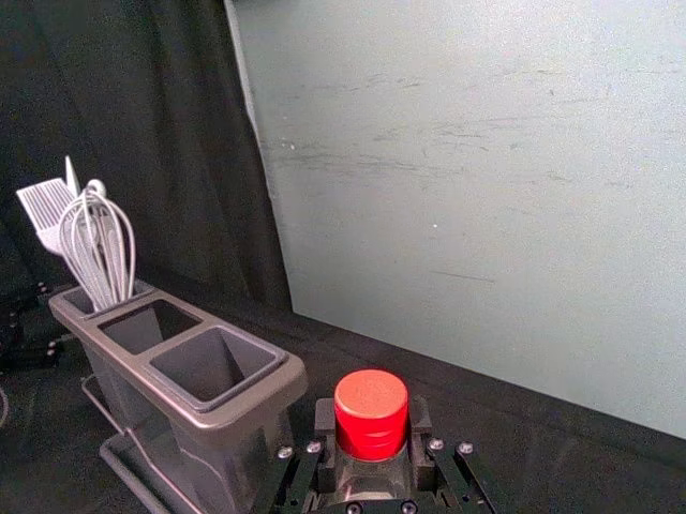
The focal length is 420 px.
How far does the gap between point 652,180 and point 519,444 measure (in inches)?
15.56

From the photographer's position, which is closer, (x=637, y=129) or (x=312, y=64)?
(x=637, y=129)

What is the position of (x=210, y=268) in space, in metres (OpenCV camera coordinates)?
(-0.305, 0.024, 0.976)

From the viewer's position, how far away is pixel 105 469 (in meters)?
0.37

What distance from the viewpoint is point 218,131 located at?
0.88 m

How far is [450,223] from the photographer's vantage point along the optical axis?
0.72 metres

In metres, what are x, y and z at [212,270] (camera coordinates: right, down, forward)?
(-0.301, 0.029, 0.979)

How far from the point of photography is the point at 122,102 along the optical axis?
0.79m

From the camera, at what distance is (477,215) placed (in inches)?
27.11

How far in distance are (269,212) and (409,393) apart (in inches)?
24.87

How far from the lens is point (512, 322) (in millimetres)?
722

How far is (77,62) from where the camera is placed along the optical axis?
0.73m

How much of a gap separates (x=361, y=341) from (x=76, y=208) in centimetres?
33.3

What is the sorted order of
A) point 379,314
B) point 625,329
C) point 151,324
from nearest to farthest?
point 151,324 < point 625,329 < point 379,314

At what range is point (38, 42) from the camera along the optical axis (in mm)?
690

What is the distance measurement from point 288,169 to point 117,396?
66.8 cm

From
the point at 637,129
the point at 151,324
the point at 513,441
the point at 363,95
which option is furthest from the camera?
the point at 363,95

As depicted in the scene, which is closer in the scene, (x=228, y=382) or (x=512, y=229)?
(x=228, y=382)

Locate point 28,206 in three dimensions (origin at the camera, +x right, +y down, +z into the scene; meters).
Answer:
(-0.215, -0.036, 0.287)

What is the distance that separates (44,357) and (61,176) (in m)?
0.51

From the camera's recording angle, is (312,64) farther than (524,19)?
Yes

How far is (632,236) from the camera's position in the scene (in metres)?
0.56

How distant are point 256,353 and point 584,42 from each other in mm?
551
